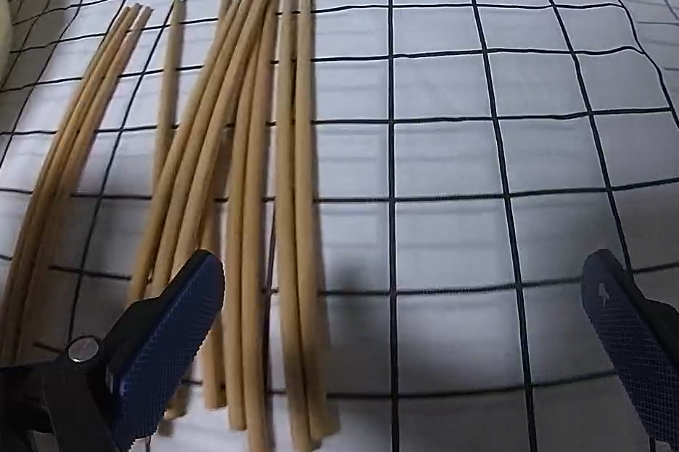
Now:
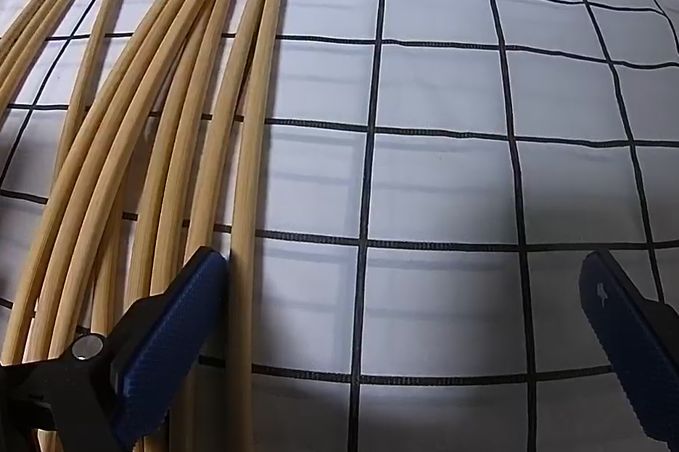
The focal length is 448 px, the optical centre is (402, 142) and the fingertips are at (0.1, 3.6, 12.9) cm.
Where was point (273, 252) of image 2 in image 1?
[327, 212]
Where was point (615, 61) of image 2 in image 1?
[577, 51]
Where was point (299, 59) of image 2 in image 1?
[331, 75]
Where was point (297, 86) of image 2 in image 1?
[332, 95]
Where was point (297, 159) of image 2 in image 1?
[339, 148]
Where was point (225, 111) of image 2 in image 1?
[282, 118]
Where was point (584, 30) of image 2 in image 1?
[552, 29]
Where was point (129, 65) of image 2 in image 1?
[204, 90]
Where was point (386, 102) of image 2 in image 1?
[400, 101]
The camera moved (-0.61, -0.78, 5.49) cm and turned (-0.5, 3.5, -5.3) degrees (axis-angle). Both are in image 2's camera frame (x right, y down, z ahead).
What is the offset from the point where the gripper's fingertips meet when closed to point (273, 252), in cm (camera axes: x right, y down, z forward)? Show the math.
Match in image 1: (327, 212)
Lens distortion: small
Corrected for the turn = (327, 212) rotated by (0.5, -3.5, 5.3) degrees = (293, 200)
Shift in y = 200 - 252 = -52 px
Pixels from centre = 200 - 142 = 58 px
Depth = (focal length * move down - pixels from centre * move ahead) / shift = (448 * (-0.78) - 58 * 5.49) / (-52) = (-349.44 - 318.42) / (-52) = -667.86 / (-52) = 12.8 cm
Right of the camera: about -3.9 cm
Down from the camera: about 3.3 cm
From the fingertips = (right, down, depth) - fingertips = (-3.9, 3.3, 12.8) - (0.1, 3.6, 12.9) = (-4.0, -0.3, -0.1) cm
Would closing now pinch that exact spot? maybe
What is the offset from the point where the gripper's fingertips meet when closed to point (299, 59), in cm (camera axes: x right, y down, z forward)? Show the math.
Match in image 1: (331, 75)
Lens distortion: too large to triangulate
Depth: about 15.8 cm
Right of the camera: about -3.8 cm
Down from the camera: about -3.0 cm
From the fingertips = (right, down, depth) - fingertips = (-3.8, -3.0, 15.8) - (0.1, 3.6, 12.9) = (-3.9, -6.6, 2.9) cm
Would closing now pinch that exact spot? no
